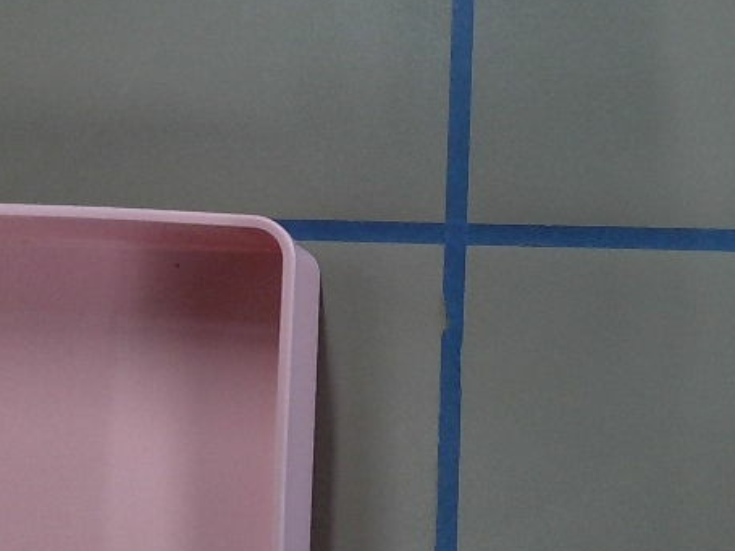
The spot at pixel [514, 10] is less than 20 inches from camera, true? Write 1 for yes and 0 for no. 1
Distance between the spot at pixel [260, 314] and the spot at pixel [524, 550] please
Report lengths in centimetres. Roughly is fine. 16 centimetres
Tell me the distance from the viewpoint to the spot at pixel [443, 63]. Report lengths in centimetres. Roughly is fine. 35 centimetres
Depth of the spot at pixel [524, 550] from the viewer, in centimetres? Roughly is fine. 35 centimetres
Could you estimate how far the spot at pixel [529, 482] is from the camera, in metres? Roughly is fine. 0.35 metres
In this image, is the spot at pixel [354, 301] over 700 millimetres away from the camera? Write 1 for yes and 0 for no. 0
